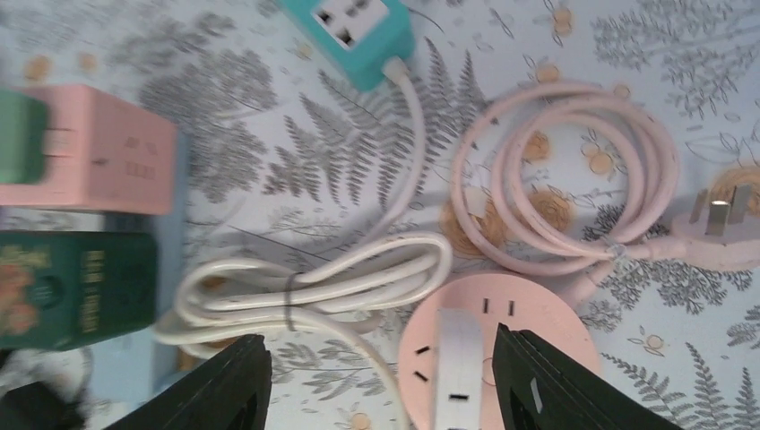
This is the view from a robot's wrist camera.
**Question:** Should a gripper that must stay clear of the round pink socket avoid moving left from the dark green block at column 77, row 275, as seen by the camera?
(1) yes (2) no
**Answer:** 2

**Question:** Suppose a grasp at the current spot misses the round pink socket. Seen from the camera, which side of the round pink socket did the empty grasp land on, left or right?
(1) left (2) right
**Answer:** 1

